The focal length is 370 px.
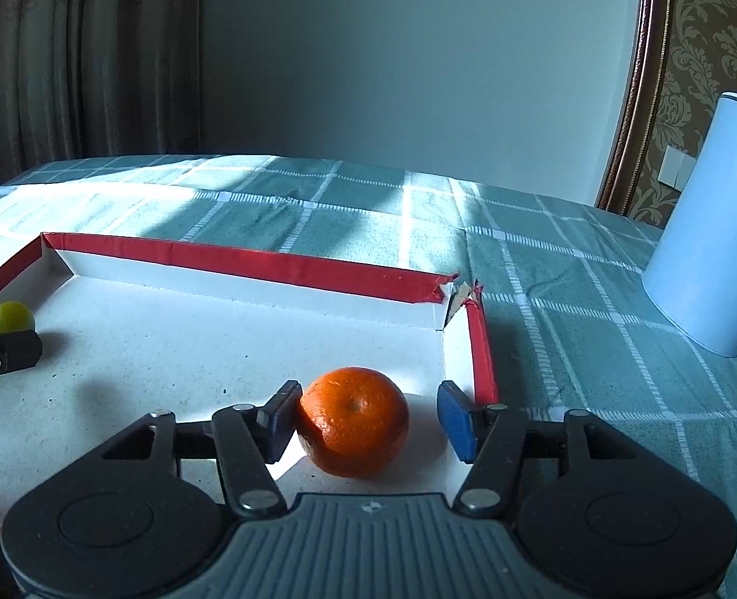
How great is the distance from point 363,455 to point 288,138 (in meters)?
1.071

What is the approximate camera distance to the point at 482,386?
15.2cm

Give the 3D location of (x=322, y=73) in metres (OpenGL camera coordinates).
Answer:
(-0.126, 0.613, -0.889)

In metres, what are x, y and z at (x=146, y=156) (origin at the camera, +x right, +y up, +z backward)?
(-0.338, 0.217, -0.474)

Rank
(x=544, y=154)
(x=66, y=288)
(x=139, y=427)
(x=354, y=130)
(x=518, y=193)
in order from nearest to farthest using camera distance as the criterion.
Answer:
1. (x=139, y=427)
2. (x=66, y=288)
3. (x=518, y=193)
4. (x=544, y=154)
5. (x=354, y=130)

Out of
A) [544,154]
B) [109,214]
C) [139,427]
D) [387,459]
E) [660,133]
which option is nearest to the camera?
[139,427]

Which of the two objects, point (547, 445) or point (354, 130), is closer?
point (547, 445)

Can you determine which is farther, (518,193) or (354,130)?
(354,130)

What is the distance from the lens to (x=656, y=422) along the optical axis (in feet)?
0.560

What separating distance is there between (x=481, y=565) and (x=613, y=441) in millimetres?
51

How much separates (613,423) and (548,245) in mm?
219

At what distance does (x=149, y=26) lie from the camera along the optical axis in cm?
74.2

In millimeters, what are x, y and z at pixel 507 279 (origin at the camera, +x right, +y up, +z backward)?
(109, 16, -282)

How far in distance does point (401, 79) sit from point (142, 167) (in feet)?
2.223

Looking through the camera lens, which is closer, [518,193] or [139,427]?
[139,427]

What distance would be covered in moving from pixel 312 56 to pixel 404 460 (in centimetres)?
103.9

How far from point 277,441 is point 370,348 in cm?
10.4

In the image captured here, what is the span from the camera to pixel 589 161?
2.494ft

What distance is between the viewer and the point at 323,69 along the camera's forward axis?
884 millimetres

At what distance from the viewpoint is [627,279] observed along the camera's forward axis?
0.316 meters

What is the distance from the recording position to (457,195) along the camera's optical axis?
1.396 ft

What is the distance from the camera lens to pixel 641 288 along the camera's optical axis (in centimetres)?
31.0

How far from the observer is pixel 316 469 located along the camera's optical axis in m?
0.145
